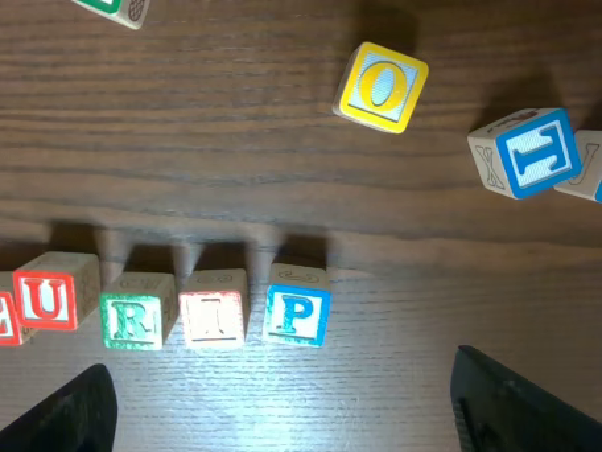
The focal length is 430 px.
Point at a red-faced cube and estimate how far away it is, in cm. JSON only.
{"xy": [58, 279], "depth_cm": 20.6}
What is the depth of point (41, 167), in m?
0.222
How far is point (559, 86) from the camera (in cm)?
20.2
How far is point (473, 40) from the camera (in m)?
0.198
